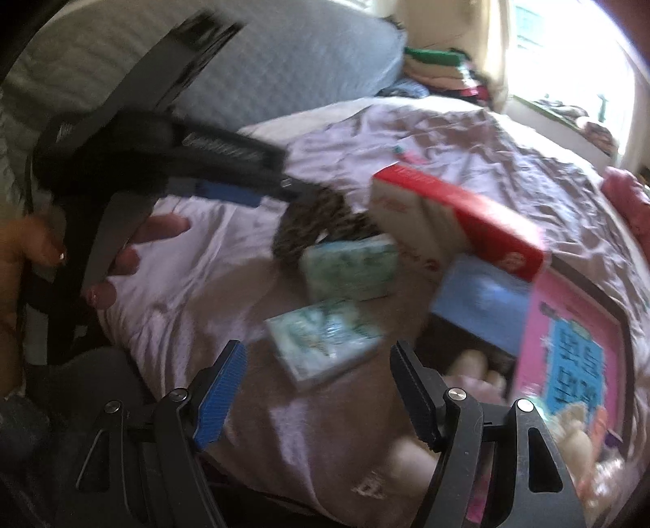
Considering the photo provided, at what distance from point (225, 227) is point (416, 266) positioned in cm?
21.9

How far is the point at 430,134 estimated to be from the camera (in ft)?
1.560

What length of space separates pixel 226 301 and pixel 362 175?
0.283m

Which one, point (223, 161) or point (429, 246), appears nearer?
point (223, 161)

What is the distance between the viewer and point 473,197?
19.8cm

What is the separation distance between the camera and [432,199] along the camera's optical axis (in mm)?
193

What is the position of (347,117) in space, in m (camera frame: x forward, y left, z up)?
(0.612, -0.076, 0.459)

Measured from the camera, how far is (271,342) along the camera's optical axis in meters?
0.174

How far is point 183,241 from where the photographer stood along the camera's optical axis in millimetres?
273

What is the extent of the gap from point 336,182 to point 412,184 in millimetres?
163

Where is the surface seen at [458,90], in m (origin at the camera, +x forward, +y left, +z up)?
(1.178, -0.964, 1.307)

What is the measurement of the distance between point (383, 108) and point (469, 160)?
295mm

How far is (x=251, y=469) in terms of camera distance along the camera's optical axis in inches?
5.49

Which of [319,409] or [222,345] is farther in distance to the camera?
[222,345]

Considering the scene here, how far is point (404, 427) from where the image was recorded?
0.144 meters

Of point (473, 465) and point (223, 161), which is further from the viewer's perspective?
point (223, 161)

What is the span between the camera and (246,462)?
14.1 centimetres
